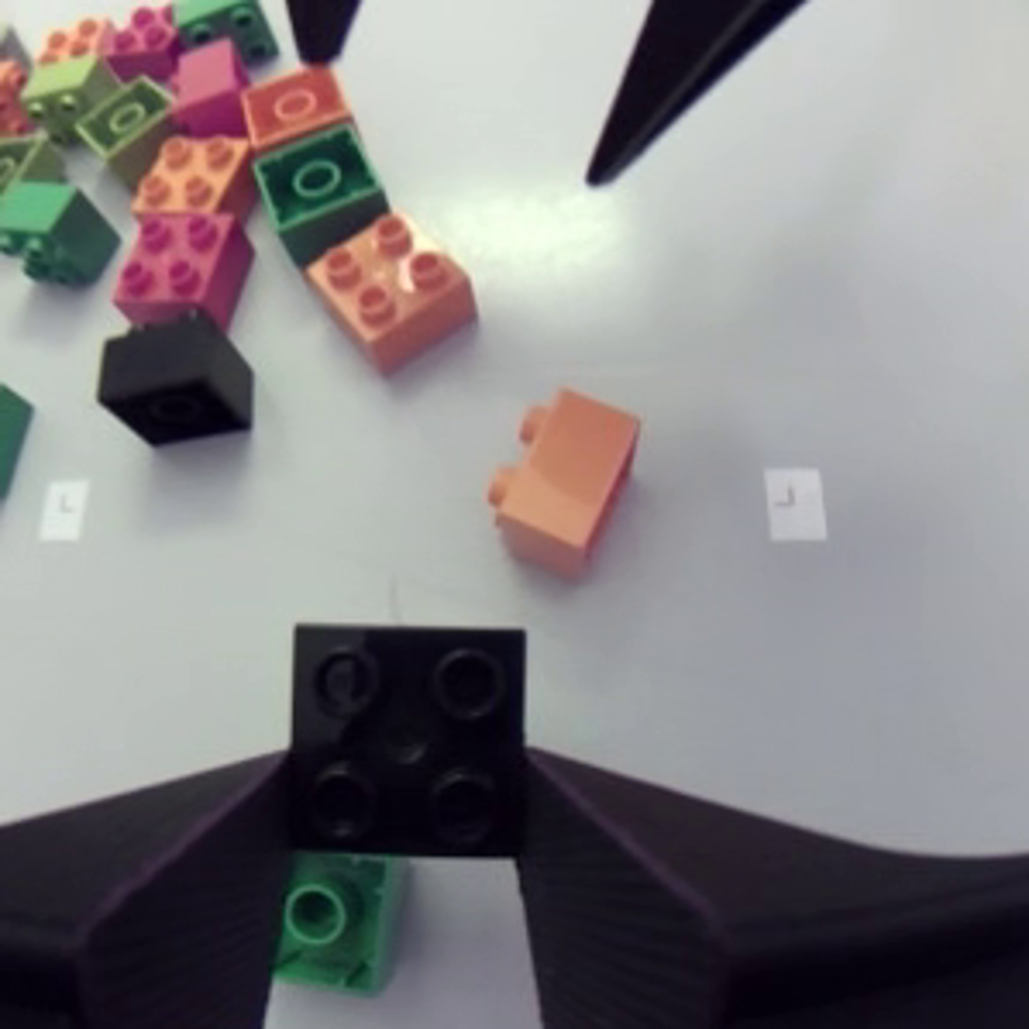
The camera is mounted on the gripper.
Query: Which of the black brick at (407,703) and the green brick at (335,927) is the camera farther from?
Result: The green brick is deeper.
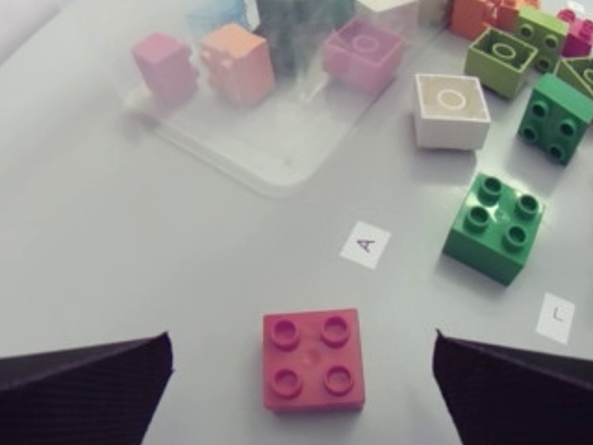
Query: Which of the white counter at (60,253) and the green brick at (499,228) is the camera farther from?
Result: The white counter is deeper.
